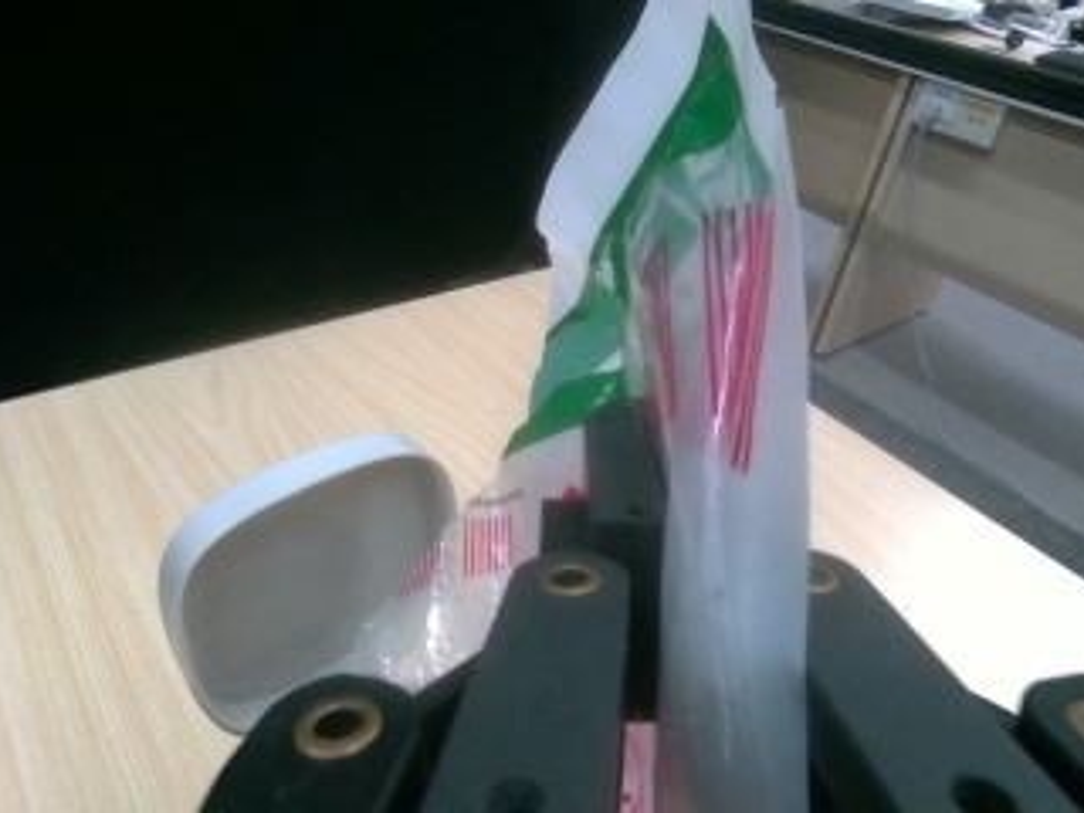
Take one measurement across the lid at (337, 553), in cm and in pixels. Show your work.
True size ≈ 7.4 cm
Endpoints: (174, 644), (453, 489)
Size in the image = √((453 − 174)² + (644 − 489)²) = 319 px
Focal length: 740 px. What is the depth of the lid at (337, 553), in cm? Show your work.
Depth = focal length × true size ÷ size in the image = 740 × 7.4 ÷ 319 = 17.2 cm
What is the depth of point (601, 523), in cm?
8.1
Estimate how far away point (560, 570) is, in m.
0.075
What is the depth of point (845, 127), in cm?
158.6
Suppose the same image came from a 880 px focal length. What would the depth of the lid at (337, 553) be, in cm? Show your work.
Depth = focal length × true size ÷ size in the image = 880 × 7.4 ÷ 319 = 20.4 cm
